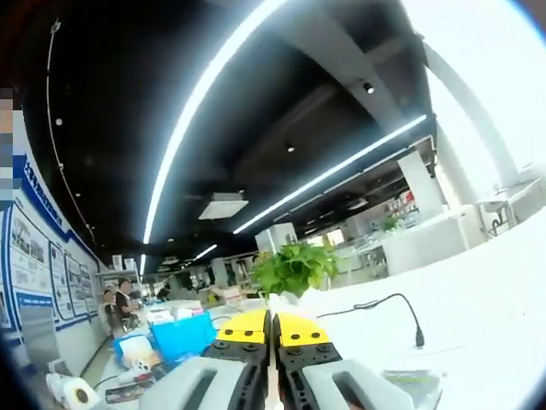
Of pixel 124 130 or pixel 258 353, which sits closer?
pixel 258 353

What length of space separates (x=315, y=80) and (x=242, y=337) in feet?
8.459

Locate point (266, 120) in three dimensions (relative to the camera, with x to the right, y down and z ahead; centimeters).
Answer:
(-10.3, -116.5, 252.5)

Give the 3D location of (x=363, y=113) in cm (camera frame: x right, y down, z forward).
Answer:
(143.2, -150.4, 266.1)

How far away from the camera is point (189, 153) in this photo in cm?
266.2

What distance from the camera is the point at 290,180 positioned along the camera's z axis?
13.454 feet

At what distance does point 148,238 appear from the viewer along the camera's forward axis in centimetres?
464.4

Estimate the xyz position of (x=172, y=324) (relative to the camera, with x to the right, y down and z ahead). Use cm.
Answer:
(-32.9, 37.3, 47.8)

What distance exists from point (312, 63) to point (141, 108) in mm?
2028

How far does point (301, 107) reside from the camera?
94.79 inches

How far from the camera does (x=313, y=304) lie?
70.5 cm

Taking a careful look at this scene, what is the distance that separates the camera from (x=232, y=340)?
0.067 m

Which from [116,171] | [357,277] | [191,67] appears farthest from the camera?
[357,277]

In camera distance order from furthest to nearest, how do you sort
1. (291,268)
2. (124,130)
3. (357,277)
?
(357,277) > (124,130) > (291,268)

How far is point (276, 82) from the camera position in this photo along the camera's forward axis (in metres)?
1.969

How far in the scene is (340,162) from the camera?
381.9 centimetres

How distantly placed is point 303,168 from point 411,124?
2451 mm

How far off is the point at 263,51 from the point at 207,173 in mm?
2209

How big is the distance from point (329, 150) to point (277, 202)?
6.168ft

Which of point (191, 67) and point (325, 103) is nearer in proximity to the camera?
point (191, 67)

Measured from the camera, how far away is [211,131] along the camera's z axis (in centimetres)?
244.3

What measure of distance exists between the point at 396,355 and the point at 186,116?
222.4 cm
